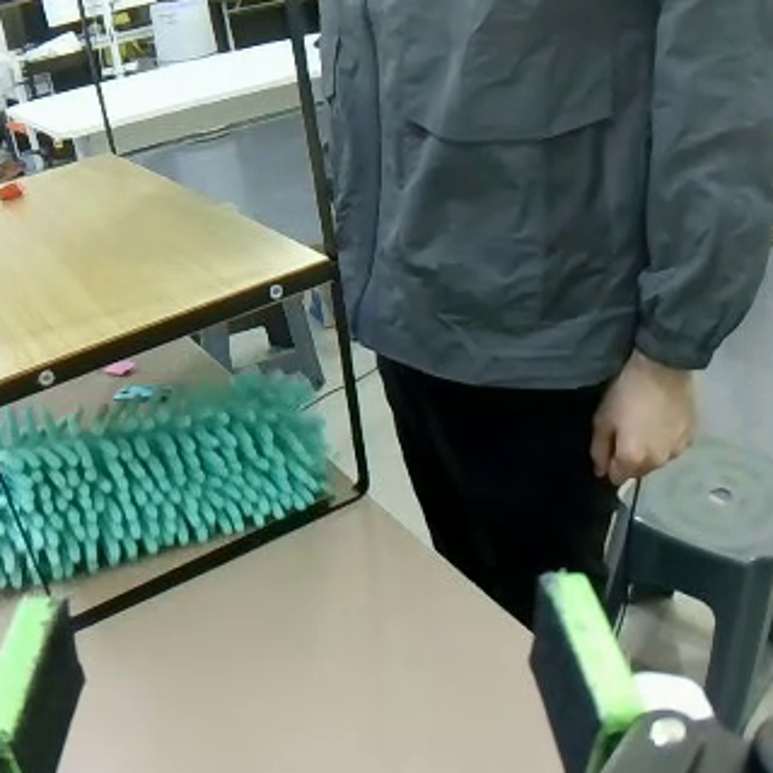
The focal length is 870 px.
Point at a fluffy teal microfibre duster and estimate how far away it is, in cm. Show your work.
Pixel: (114, 486)
Endpoints: (88, 418), (112, 563)
Apparent size = sqrt((112 - 88)**2 + (563 - 418)**2) = 147 px
Real size ~ 9.2 cm
Distance = focal length * real size / apparent size = 870 * 9.2 / 147 = 54.4 cm
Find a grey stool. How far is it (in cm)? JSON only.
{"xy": [716, 535], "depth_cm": 102.0}
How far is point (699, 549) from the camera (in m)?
1.012
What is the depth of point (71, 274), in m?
0.517
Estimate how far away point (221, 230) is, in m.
0.535
